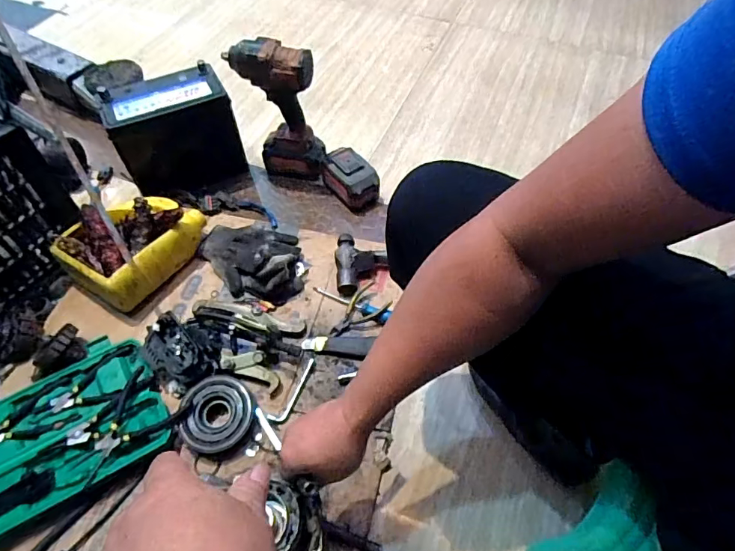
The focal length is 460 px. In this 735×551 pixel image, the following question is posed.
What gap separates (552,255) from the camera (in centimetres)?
34.1

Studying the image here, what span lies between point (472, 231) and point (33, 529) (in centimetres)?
70.1

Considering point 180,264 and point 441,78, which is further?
point 441,78

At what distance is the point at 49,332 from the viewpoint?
2.537 ft

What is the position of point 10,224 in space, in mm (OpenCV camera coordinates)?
(-602, -86, 780)

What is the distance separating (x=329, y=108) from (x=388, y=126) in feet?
0.589

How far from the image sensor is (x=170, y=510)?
20.0cm

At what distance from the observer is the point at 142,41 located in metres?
1.439

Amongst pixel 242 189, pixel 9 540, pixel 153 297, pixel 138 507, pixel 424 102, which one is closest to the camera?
pixel 138 507

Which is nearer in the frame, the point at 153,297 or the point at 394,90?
the point at 153,297

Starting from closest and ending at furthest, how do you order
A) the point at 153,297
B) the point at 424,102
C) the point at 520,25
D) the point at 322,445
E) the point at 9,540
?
the point at 322,445 < the point at 9,540 < the point at 153,297 < the point at 424,102 < the point at 520,25

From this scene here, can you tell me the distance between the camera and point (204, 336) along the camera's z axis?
0.794 m

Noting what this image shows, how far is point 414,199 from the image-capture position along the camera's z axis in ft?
1.637

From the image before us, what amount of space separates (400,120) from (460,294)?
36.62 inches

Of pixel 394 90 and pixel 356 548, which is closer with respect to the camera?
pixel 356 548

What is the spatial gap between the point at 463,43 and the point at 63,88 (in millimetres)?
1142

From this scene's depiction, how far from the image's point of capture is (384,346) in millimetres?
423

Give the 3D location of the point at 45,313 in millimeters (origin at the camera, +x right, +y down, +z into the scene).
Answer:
(-563, 66, 809)

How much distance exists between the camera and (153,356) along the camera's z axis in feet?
2.406

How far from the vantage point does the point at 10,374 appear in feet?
2.478

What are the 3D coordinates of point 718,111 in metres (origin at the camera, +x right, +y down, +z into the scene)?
(0.159, -0.074, 0.209)

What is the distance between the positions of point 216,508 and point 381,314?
0.610 m

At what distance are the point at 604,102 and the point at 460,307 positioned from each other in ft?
3.922
